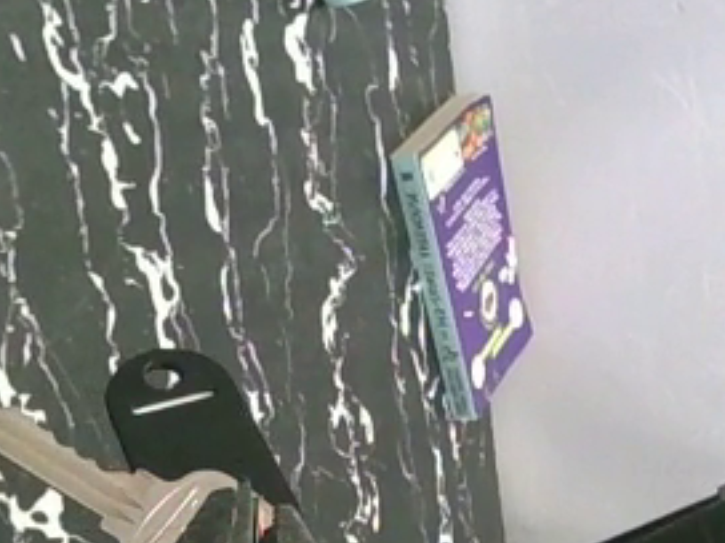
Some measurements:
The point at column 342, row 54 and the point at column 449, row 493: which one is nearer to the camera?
The point at column 342, row 54 is nearer.
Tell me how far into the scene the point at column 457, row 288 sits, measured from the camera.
Estimated at 0.725m.
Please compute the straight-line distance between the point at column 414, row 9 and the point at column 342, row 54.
~0.124m
